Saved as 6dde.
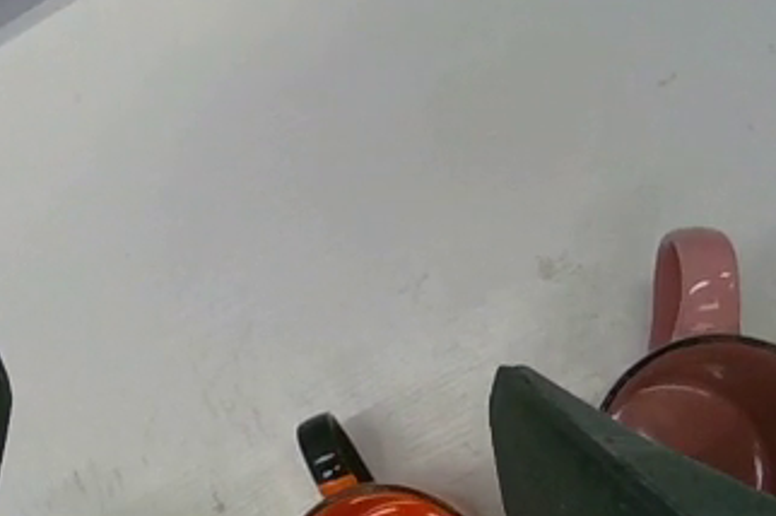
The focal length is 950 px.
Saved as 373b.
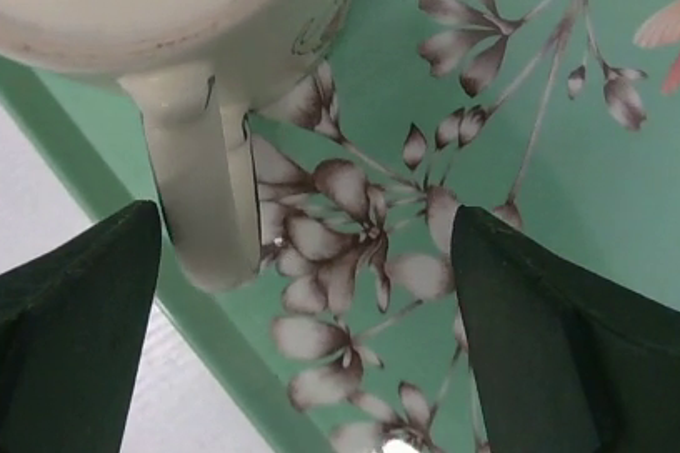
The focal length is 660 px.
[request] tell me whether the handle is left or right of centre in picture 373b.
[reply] left
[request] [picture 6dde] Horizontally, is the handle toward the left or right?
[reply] right
